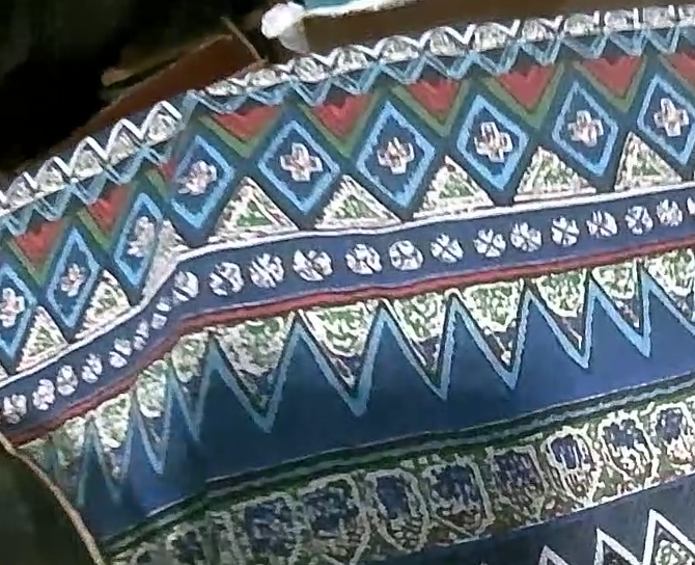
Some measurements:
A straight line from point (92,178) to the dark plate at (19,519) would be 134 mm long.
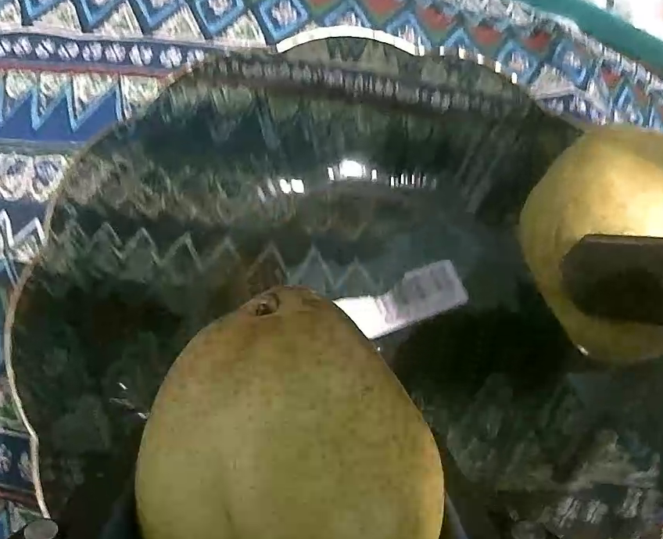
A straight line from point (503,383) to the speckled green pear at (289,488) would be 141 mm long.
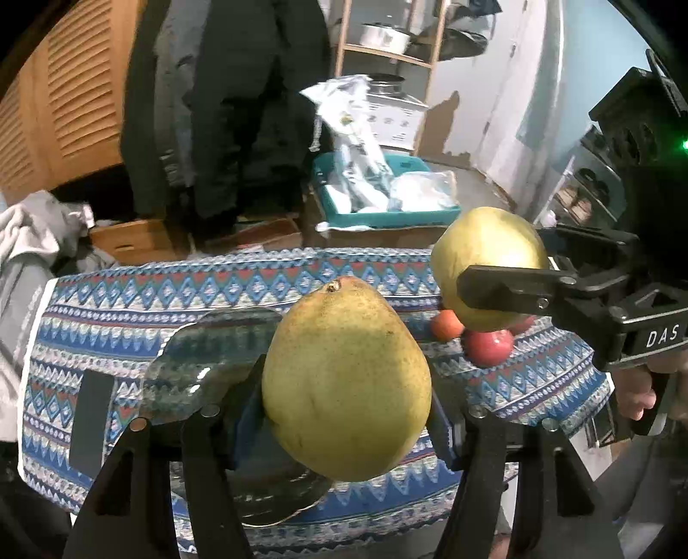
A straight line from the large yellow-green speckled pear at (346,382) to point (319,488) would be 225 mm long.
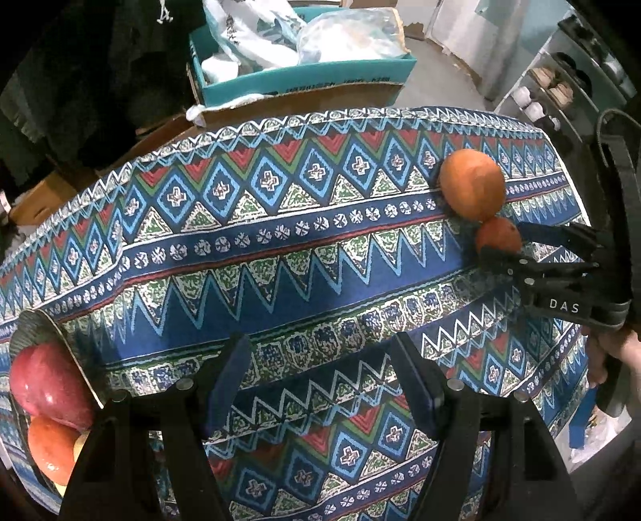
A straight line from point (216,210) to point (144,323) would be 91 mm long.
